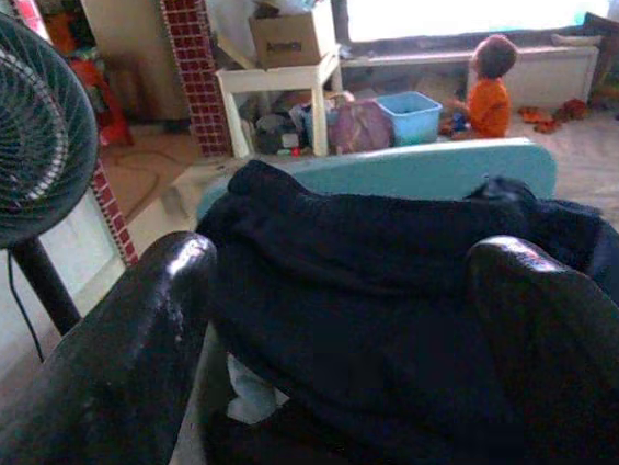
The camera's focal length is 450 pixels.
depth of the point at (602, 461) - 6.2 cm.
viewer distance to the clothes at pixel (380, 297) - 23.7 cm.
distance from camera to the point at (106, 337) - 6.3 cm.
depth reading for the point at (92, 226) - 128.6 cm.
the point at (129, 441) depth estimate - 6.1 cm.
